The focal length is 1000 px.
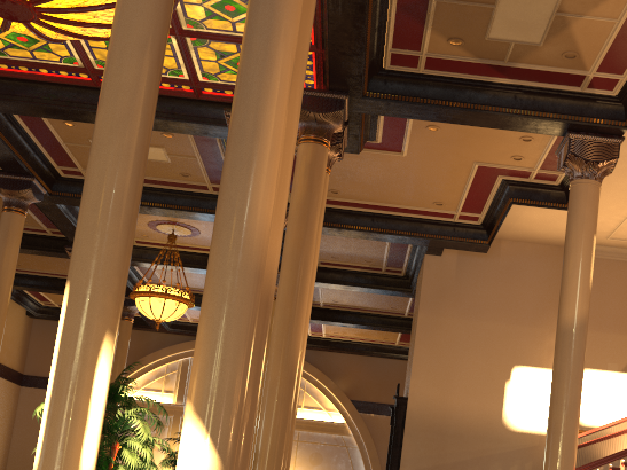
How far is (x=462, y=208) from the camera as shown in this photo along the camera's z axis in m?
15.5

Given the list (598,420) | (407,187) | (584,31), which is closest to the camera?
(584,31)

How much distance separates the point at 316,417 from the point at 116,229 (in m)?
21.9

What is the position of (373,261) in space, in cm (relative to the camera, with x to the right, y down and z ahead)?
(118, 53, 1918)

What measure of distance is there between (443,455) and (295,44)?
11.0 m

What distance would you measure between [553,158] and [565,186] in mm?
861

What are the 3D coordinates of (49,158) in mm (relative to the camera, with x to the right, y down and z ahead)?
(-4010, -1123, 15771)

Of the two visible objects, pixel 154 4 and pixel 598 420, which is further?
pixel 598 420

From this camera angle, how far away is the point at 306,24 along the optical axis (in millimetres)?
7446

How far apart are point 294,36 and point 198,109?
21.1ft

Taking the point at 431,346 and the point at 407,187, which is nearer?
the point at 407,187

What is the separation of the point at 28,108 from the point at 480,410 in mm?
8487

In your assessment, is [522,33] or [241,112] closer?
[241,112]

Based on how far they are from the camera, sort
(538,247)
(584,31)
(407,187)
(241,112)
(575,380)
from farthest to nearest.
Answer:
(538,247), (407,187), (575,380), (584,31), (241,112)

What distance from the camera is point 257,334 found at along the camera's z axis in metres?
6.78

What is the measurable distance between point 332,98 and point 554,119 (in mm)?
2495

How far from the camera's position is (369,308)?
2308cm

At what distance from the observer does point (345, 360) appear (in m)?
27.9

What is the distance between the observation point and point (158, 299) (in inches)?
703

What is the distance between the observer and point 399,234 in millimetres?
16282

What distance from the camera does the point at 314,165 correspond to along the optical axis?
37.0ft

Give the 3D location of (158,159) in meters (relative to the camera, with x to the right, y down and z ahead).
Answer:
(-2.28, -1.08, 15.21)

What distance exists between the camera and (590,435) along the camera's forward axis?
14.2 meters
